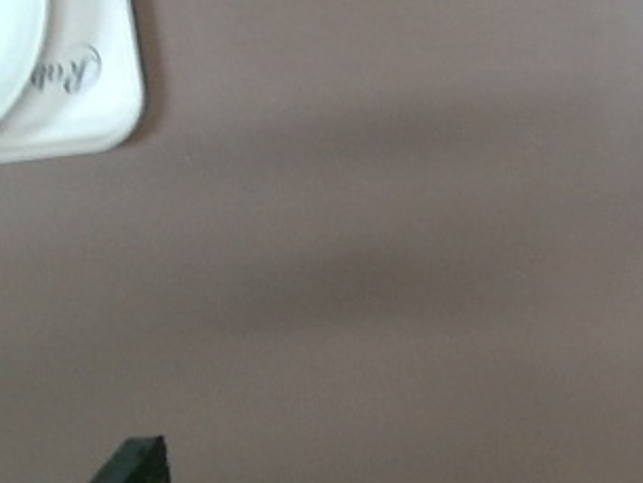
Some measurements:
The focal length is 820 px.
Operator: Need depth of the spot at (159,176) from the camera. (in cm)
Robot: roughly 51.1 cm
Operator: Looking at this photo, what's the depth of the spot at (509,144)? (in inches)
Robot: roughly 17.4 in
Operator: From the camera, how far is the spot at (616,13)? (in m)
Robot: roughly 0.409 m
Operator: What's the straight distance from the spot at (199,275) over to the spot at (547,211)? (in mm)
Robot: roughly 213 mm
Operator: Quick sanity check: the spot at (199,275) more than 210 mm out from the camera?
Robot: yep
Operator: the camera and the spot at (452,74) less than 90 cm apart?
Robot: yep
